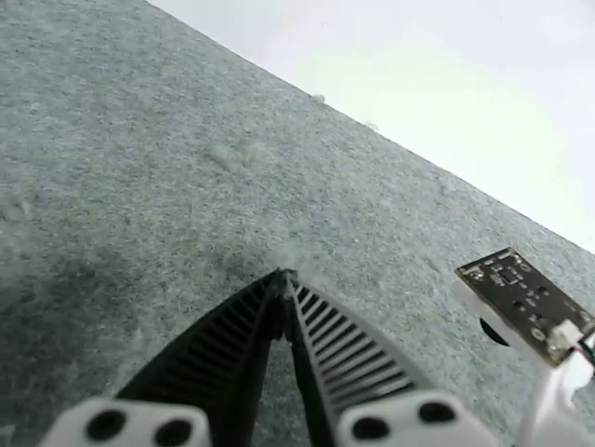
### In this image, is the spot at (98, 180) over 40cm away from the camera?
Nope.

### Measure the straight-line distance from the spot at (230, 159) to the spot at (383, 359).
About 24.3cm.

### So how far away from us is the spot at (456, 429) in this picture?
It's 6.9cm away.

